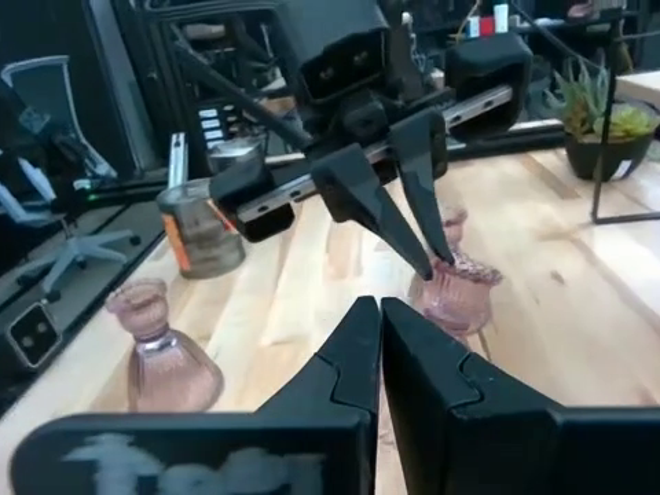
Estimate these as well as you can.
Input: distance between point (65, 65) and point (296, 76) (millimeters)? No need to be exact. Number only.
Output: 2762
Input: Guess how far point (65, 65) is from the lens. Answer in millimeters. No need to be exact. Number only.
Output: 2416
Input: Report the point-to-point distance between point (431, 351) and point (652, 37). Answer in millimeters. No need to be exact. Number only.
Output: 5597
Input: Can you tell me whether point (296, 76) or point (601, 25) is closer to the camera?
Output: point (296, 76)
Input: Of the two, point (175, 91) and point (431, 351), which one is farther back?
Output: point (175, 91)
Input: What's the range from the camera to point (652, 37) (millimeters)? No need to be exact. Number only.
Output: 4220
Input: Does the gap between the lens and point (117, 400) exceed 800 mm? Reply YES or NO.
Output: NO
